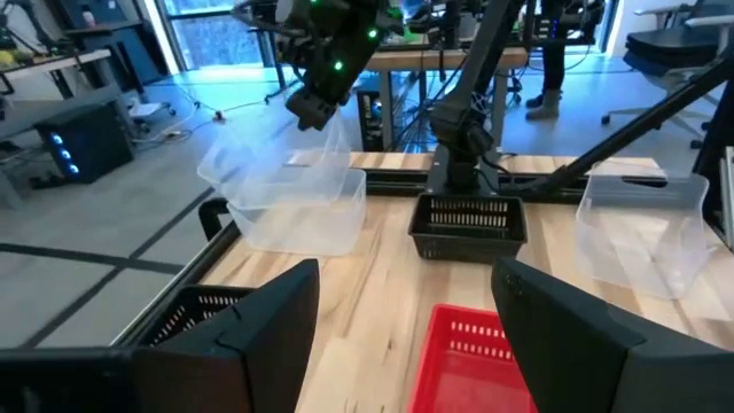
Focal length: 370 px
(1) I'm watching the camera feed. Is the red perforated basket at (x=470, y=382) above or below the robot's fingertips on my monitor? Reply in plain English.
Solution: In the picture, the red perforated basket at (x=470, y=382) is below the robot's fingertips.
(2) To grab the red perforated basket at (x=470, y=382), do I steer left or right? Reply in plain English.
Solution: The side of the gripper that the red perforated basket at (x=470, y=382) is on is the right.
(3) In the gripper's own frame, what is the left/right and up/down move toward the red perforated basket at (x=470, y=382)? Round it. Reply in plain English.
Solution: Aligning the claw with the red perforated basket at (x=470, y=382) in the gripper's own frame takes 4 in to the right and 9 in down.
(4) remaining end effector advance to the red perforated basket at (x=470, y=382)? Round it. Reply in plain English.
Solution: The red perforated basket at (x=470, y=382) lies ahead of the gripper tips, along the gripper axis, by 8 in.
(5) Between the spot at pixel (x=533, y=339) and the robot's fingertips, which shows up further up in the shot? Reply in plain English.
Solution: In the shot, the robot's fingertips appear further up.
